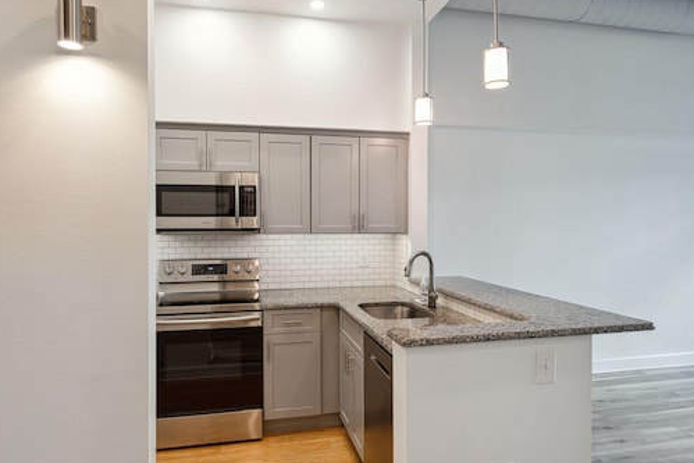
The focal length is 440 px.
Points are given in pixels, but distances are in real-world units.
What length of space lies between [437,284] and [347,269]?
895 millimetres

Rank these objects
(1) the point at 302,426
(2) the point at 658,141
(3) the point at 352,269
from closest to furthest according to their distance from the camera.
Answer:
(1) the point at 302,426
(3) the point at 352,269
(2) the point at 658,141

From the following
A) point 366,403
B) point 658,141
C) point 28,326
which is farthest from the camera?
point 658,141

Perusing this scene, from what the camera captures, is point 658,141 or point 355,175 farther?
point 658,141

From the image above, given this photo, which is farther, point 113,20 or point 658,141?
point 658,141

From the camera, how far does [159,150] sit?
10.5 ft

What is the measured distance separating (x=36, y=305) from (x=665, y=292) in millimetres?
5409

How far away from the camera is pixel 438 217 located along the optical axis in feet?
13.1

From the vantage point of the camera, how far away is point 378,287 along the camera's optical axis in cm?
386

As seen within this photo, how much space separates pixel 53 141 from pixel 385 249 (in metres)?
2.82

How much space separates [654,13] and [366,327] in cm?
385

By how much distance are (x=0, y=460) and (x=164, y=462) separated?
4.72ft

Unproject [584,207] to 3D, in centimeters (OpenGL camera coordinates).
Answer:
(233, 23, -434)

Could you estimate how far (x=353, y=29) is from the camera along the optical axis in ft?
11.8

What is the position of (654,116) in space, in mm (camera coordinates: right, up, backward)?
(3067, 1153, -4443)

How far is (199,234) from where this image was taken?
3.45 metres

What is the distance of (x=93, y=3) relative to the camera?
1.53 meters

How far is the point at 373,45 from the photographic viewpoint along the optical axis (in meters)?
3.63

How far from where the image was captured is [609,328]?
6.37 feet

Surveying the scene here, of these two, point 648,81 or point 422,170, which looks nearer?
point 422,170

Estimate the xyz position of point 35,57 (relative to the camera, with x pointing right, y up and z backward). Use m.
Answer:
(-1.09, 0.61, -1.49)

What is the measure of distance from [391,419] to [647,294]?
150 inches

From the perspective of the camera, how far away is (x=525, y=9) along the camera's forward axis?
365 cm
